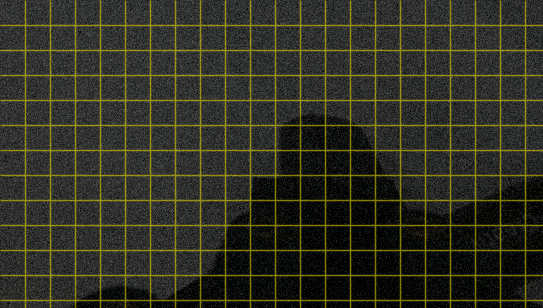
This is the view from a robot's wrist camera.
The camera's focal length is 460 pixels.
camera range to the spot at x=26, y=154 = 0.122 metres
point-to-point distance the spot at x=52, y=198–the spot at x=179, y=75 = 0.045 metres
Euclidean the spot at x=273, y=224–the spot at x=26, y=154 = 0.082 metres
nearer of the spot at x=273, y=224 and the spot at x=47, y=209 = the spot at x=273, y=224
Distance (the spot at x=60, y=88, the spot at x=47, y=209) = 0.033 metres
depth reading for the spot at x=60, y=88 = 0.127 metres
